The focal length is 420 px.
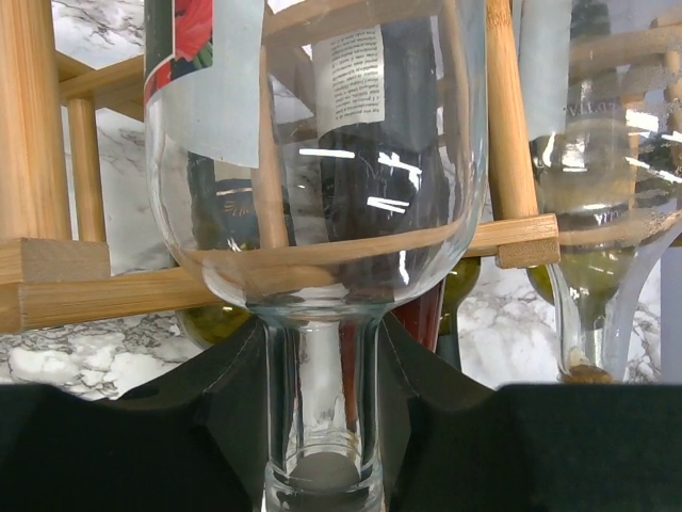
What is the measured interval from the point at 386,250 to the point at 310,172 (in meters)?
0.024

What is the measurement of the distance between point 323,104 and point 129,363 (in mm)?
280

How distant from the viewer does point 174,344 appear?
1.021 feet

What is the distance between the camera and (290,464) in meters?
0.114

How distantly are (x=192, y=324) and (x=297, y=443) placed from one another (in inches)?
5.59

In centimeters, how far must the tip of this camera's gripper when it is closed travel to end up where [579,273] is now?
12.6

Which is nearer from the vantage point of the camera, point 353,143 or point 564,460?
point 564,460

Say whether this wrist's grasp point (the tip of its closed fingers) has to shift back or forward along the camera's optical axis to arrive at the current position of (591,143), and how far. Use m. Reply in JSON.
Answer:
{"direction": "forward", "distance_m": 0.024}

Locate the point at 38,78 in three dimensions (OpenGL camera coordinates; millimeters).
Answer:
(-69, 41, -93)

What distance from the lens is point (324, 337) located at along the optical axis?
10.8 cm

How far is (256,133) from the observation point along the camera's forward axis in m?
0.084

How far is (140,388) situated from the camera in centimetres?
7.7

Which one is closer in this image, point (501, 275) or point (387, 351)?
point (387, 351)

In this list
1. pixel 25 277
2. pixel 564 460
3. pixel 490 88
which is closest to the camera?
pixel 564 460

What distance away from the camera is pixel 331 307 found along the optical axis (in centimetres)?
10.2

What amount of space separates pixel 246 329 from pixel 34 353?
0.241 meters

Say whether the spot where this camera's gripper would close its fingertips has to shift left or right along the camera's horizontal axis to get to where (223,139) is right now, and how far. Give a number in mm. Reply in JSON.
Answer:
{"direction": "left", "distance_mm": 18}

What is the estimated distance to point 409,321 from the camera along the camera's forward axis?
0.210 m

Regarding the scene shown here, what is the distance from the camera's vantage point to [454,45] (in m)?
0.097

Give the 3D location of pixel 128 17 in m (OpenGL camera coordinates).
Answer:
(-0.164, 0.185, -0.314)

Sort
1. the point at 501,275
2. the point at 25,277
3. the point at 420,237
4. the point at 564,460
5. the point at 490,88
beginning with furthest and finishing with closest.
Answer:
1. the point at 501,275
2. the point at 490,88
3. the point at 420,237
4. the point at 25,277
5. the point at 564,460

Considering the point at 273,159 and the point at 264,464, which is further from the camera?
the point at 264,464

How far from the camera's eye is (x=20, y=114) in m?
0.090

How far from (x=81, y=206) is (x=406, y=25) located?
0.199 m

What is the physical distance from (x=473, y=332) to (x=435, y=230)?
366 mm

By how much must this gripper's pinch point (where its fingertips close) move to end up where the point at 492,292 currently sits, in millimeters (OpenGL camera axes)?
(169, -16, -307)

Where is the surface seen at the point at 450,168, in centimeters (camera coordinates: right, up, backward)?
(2.6, 2.3, -10.2)
